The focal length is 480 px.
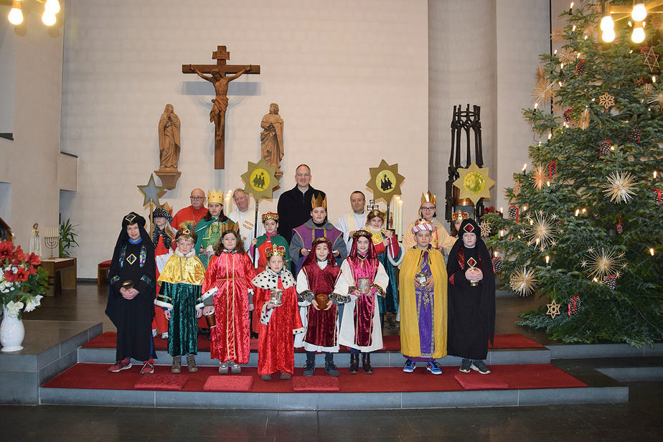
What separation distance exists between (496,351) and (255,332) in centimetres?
288

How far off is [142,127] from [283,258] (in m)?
7.14

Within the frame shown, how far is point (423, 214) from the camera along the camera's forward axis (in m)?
5.74

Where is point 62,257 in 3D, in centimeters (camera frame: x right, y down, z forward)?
(-552, 76, 984)

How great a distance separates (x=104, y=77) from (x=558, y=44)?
10148mm

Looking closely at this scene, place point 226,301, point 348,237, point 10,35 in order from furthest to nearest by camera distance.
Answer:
point 10,35 > point 348,237 > point 226,301

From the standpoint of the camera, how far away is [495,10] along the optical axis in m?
11.1

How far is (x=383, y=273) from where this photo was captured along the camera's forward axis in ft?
16.7

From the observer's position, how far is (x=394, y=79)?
10.7 m

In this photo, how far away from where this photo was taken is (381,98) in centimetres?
1070

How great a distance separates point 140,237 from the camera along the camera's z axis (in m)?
5.02

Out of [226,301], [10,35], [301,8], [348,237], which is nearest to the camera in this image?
[226,301]

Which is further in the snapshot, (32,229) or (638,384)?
(32,229)

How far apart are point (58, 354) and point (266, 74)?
7381mm

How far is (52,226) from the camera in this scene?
978 centimetres

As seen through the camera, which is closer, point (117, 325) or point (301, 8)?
point (117, 325)

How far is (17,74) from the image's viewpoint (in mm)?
8789

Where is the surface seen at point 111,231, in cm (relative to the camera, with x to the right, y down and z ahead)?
(-485, 23, 1056)

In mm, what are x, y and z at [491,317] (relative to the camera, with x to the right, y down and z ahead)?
(1694, 1024, 5086)

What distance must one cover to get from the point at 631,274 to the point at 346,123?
254 inches

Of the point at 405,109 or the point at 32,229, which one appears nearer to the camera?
the point at 32,229

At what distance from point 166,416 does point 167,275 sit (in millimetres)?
1325

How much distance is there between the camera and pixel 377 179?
617 centimetres
